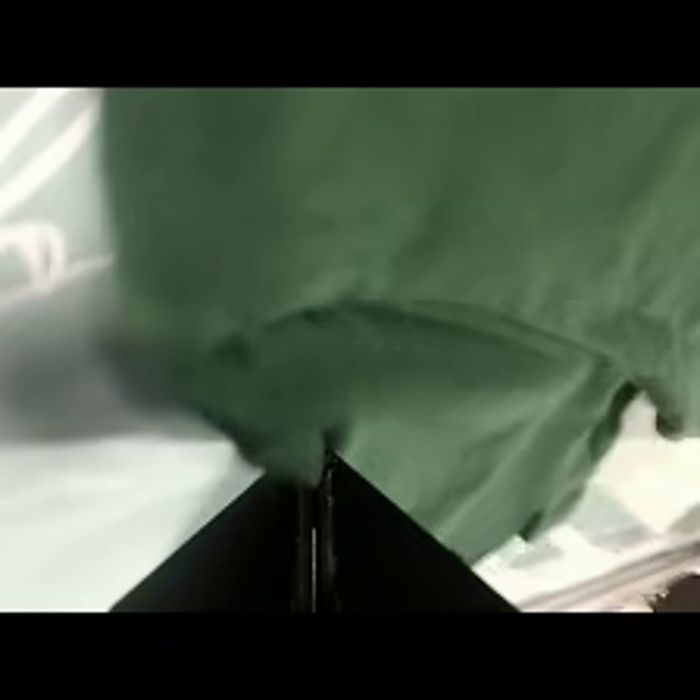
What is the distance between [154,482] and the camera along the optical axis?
0.519 feet

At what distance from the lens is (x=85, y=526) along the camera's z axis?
15.7cm

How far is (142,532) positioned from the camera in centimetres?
16.9

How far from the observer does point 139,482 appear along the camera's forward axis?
156mm
